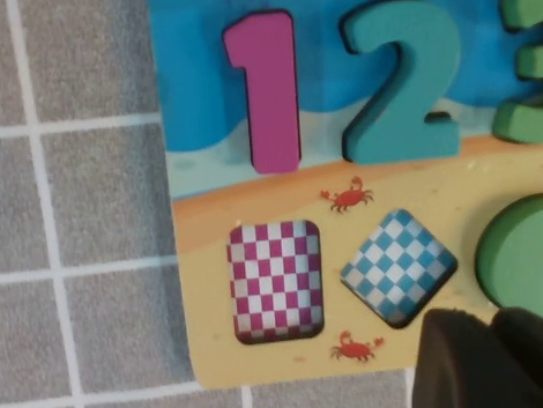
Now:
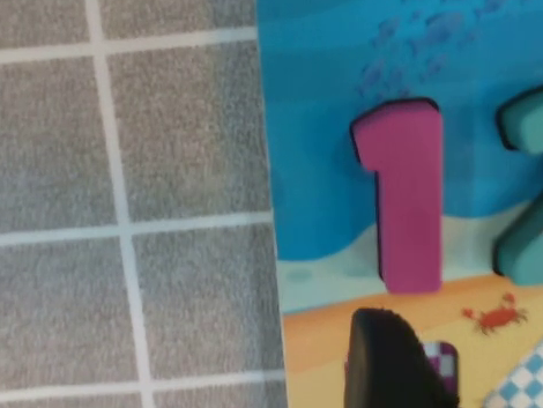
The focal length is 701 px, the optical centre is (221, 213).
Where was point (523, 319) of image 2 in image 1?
[370, 199]
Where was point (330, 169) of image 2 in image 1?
[207, 70]
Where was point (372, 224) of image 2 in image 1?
[244, 119]
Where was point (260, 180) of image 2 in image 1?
[151, 85]
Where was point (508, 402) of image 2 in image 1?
[364, 275]
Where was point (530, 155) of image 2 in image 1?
[365, 55]
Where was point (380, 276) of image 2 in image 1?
[252, 163]
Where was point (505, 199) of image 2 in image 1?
[350, 95]
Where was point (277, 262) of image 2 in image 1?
[167, 155]
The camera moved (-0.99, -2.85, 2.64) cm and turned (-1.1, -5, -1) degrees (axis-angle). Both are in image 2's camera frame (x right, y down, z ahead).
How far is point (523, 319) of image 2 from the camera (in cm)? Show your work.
In image 1: (370, 199)
Lens distortion: small
Corrected for the turn = (370, 199) rotated by (1.1, 5, 1) degrees = (436, 188)
Disparity in y = 188 − 319 = -131 px
Pixels from centre = 188 − 213 = -25 px
Depth = (focal length × move down − pixels from centre × move ahead) ÷ disparity = (701 × (-2.85) − (-25) × 2.64) ÷ (-131) = (-1997.85 − (-66)) ÷ (-131) = -1931.85 ÷ (-131) = 14.7 cm
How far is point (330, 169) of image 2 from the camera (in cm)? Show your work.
In image 1: (207, 70)
Lens distortion: small
Corrected for the turn = (207, 70) rotated by (1.1, 5, 1) degrees = (271, 56)
Disparity in y = 56 − 169 = -113 px
Pixels from centre = 56 − 213 = -157 px
Depth = (focal length × move down − pixels from centre × move ahead) ÷ disparity = (701 × (-2.85) − (-157) × 2.64) ÷ (-113) = (-1997.85 − (-414.48)) ÷ (-113) = -1583.37 ÷ (-113) = 14.0 cm
